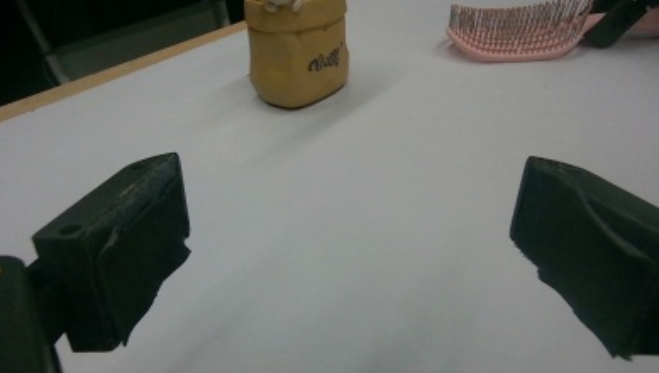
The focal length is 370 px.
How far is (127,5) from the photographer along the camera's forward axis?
1.533m

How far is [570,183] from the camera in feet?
0.256

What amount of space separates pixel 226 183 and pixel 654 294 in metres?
0.207

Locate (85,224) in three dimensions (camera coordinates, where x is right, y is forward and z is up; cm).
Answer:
(-4.3, 6.4, -0.7)

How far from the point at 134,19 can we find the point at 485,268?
183.9cm

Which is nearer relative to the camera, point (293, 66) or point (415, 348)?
point (415, 348)

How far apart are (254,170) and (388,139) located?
3.68 inches

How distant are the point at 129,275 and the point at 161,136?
0.773 ft

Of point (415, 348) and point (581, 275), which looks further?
point (415, 348)

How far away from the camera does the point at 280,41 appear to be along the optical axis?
263 millimetres

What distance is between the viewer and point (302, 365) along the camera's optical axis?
14.0cm

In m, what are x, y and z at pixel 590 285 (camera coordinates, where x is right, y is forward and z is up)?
(0.052, 0.074, -0.020)

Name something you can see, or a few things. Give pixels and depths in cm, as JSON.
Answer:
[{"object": "hairbrush", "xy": [520, 26], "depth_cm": 33.9}]

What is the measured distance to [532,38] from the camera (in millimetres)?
335

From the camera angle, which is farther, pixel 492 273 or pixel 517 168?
pixel 517 168

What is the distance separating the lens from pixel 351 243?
0.186 m

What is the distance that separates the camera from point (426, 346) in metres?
0.143

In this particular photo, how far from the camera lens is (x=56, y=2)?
1348 mm
